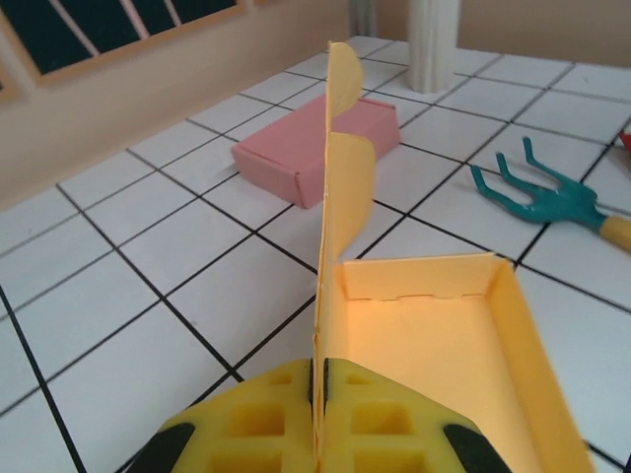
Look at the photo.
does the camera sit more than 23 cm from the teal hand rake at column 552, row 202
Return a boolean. true
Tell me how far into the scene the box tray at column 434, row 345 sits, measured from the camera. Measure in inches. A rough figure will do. 10
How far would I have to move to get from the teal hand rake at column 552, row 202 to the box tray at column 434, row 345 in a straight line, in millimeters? 173
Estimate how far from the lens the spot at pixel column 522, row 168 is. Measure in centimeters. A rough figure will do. 38
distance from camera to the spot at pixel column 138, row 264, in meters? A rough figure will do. 0.36
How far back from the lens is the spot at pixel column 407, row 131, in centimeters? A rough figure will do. 46
